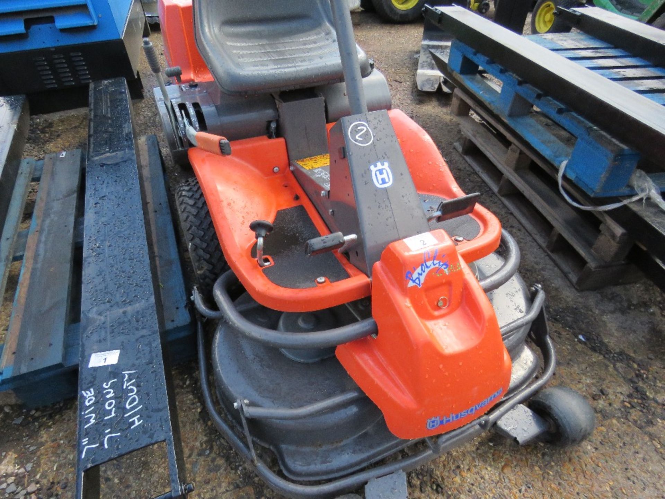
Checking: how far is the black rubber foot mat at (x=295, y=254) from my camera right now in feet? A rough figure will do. 5 ft.
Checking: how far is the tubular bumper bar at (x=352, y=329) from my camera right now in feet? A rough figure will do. 5 ft.
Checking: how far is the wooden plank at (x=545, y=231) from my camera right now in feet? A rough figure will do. 8 ft.
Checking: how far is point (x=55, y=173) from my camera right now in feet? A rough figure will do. 8 ft.
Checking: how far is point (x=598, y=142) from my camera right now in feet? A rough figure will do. 6 ft.
